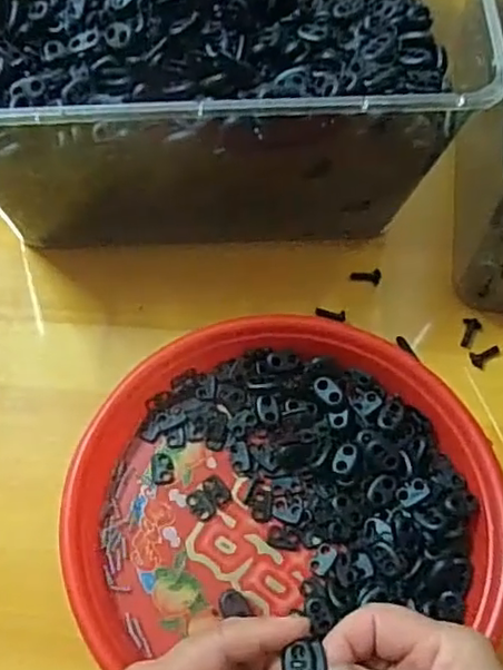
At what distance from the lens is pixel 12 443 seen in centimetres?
40.5

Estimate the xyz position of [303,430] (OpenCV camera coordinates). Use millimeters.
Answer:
(30, 58, 412)

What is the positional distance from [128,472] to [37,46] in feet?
0.858

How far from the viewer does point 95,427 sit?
38.6cm

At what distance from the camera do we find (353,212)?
1.609 ft

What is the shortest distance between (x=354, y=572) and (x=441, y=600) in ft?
0.155

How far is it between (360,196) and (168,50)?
0.163 meters

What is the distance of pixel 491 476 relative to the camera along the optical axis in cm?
39.0

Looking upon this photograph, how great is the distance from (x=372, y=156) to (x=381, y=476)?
8.24 inches

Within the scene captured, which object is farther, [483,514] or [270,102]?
[483,514]

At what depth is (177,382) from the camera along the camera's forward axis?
0.421 m

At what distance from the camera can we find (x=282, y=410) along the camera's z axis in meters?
0.418

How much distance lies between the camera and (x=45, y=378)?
0.414m

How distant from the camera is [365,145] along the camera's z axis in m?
0.467

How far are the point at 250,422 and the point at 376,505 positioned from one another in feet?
0.285

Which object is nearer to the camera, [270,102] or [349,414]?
[270,102]

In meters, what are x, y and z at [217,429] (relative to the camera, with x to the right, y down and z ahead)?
(-0.021, 0.058, 0.415)

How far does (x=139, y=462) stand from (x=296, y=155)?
0.225 metres

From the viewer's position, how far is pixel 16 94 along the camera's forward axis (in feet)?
1.252

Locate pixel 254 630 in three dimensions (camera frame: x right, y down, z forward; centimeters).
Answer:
(0.1, 12.7, 29.0)

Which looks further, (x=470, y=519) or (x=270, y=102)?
(x=470, y=519)
